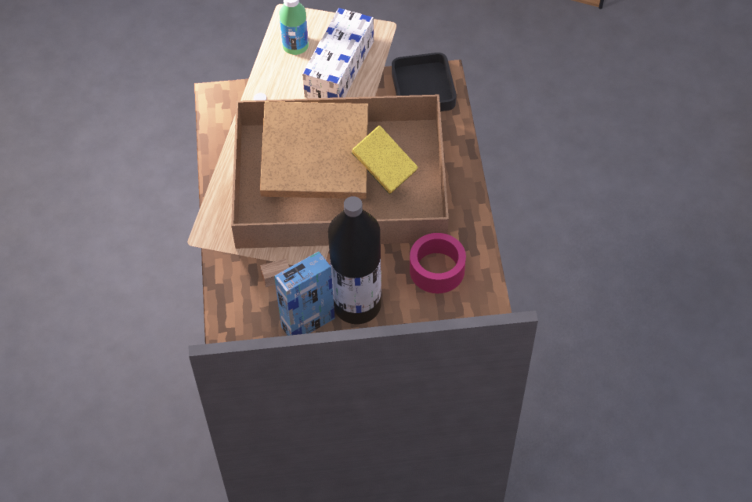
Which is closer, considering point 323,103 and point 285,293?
point 285,293

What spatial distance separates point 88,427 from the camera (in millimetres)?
2945

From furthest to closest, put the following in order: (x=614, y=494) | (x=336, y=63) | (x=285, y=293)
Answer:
(x=614, y=494) → (x=336, y=63) → (x=285, y=293)

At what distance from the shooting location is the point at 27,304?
3134 millimetres

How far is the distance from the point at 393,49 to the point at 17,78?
1063mm

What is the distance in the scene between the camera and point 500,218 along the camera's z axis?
3265mm

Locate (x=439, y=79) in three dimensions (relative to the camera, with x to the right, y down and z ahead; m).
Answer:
(0.130, -0.353, 2.605)

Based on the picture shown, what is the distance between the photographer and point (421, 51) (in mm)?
3591

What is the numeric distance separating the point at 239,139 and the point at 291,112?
13.1cm

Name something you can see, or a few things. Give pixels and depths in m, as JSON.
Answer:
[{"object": "sponge", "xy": [385, 159], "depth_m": 2.364}, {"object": "tray", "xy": [424, 78], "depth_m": 2.607}]

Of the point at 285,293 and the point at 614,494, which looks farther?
the point at 614,494

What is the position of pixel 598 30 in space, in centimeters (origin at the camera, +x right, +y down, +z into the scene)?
(64.1, -63.4, 362.9)

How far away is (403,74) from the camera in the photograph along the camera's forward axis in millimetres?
2613

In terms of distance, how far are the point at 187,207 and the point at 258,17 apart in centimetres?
69.5

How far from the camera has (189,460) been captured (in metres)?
2.90

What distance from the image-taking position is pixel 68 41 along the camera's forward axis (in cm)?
362.6

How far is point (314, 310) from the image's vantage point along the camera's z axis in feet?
7.30

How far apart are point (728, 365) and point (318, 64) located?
1.25 meters
